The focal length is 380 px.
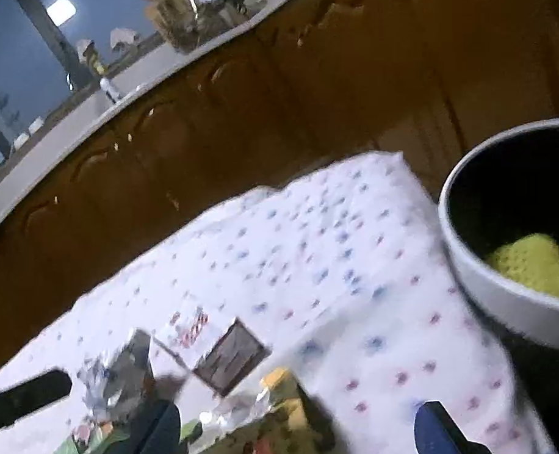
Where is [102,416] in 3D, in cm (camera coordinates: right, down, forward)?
(-13.2, 13.0, 22.4)

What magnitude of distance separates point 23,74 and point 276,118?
1.62m

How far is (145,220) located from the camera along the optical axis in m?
1.58

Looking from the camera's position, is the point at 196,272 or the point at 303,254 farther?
the point at 196,272

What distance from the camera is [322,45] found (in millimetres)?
1068

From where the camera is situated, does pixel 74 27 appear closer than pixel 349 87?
No

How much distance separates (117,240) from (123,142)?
432 mm

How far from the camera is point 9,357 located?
101.5cm

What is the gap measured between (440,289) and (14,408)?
0.25m

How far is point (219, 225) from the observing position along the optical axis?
0.47 metres

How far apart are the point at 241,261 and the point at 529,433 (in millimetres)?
291

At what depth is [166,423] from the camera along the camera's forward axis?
9.5 cm

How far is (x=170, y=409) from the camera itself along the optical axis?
101 mm

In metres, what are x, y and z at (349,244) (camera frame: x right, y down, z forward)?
(0.055, 0.013, 0.293)

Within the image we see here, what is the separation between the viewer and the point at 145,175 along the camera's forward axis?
60.10 inches

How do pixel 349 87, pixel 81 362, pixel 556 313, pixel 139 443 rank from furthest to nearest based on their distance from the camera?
1. pixel 349 87
2. pixel 81 362
3. pixel 556 313
4. pixel 139 443

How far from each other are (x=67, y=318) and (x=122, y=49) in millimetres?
1757

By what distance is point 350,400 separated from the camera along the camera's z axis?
177mm

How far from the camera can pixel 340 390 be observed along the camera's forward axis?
0.609ft

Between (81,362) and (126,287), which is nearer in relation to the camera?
(81,362)

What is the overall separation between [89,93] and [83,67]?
0.17 meters

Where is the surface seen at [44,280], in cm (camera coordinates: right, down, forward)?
(-110.1, 19.4, 150.3)

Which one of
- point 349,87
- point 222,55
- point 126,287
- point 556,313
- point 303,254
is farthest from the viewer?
point 222,55
